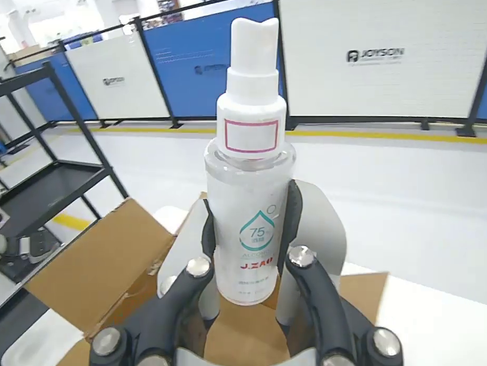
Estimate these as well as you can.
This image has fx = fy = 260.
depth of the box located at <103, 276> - 44 centimetres
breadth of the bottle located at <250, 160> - 3 centimetres
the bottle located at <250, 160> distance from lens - 9 centimetres
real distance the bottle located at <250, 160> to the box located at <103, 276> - 47 centimetres
